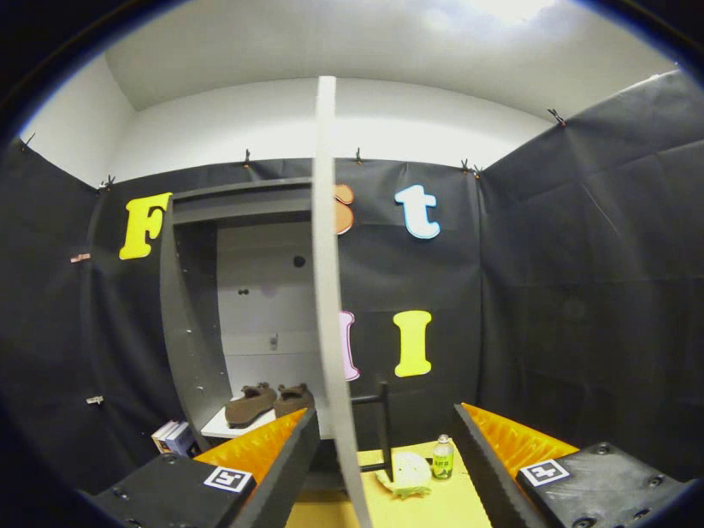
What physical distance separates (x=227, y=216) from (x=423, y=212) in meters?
0.918

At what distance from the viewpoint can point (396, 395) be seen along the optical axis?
1.078 m

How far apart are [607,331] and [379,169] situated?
4.039 feet

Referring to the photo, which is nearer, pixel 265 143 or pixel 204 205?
pixel 204 205

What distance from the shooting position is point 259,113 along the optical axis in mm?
1403

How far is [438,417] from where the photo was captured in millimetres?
1068

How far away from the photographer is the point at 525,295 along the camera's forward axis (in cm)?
95.8

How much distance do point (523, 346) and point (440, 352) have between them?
14.51 inches

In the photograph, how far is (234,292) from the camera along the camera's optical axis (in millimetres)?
816

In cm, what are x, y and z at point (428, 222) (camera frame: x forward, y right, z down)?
(125.7, 34.7, -22.9)

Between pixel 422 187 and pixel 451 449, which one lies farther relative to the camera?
pixel 422 187

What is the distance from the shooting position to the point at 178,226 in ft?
1.974

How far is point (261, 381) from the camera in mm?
771

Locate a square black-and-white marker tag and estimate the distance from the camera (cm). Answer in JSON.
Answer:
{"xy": [229, 479], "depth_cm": 5.8}

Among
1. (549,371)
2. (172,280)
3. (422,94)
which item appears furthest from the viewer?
(422,94)

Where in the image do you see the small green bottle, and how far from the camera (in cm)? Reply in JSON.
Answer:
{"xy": [442, 458], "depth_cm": 56.8}

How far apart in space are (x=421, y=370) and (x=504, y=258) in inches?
26.94

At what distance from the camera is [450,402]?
1.088 m

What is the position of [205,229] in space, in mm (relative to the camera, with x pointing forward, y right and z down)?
(768, -446, -128)
